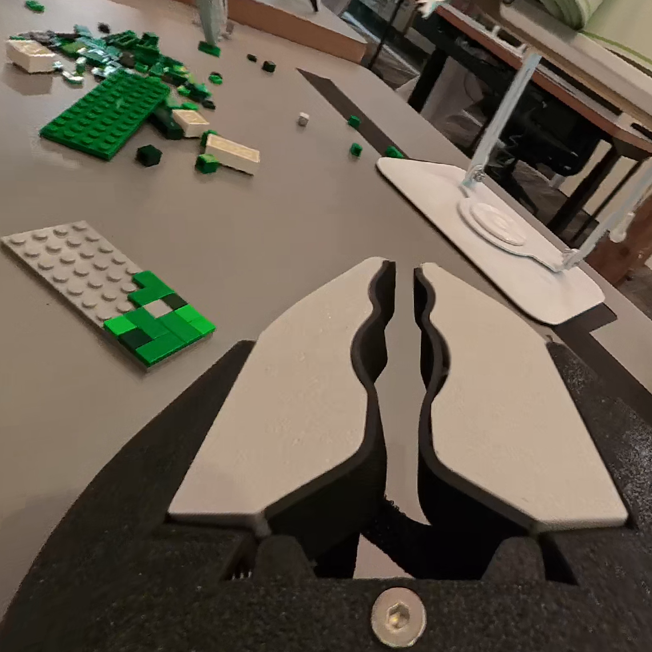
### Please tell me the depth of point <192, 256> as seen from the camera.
Around 9.4 inches.

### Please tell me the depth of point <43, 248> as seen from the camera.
Around 8.1 inches.

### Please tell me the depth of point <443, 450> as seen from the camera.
Around 2.8 inches.

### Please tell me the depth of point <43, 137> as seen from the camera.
Around 10.2 inches.

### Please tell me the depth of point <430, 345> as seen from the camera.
Around 3.7 inches.

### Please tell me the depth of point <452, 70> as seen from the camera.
Around 94.6 inches.

